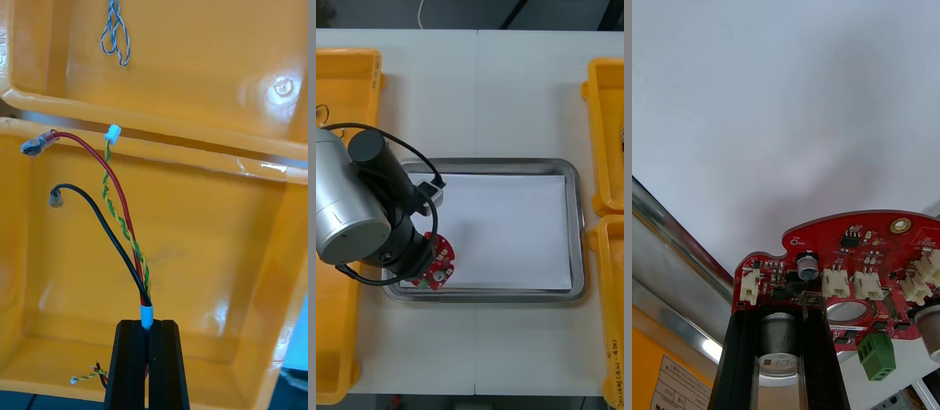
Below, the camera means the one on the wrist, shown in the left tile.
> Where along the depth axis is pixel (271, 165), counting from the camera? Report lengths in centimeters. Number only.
23.0
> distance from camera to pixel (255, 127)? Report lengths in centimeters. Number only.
28.4
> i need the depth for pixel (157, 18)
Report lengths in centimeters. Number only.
25.6
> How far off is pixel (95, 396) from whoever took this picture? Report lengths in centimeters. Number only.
29.6
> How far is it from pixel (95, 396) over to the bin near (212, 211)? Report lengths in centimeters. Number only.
26.0
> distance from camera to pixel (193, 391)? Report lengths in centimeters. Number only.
31.7
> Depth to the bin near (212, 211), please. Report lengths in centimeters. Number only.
30.8
